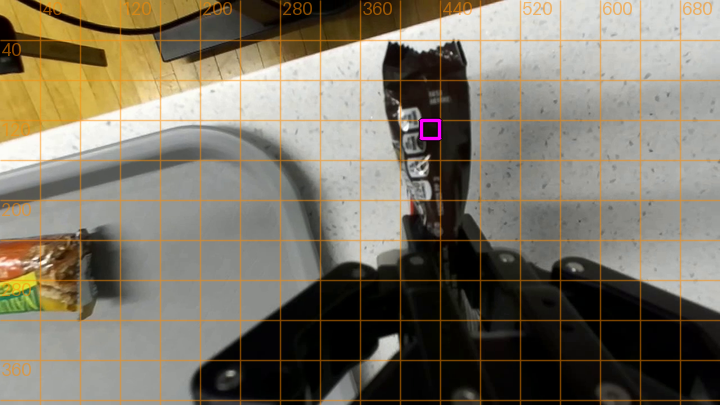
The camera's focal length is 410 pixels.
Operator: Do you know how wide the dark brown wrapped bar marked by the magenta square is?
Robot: The dark brown wrapped bar marked by the magenta square: about 23 millimetres.
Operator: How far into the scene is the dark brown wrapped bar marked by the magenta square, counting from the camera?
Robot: Around 132 millimetres.
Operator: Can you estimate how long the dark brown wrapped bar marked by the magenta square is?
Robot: About 72 millimetres.
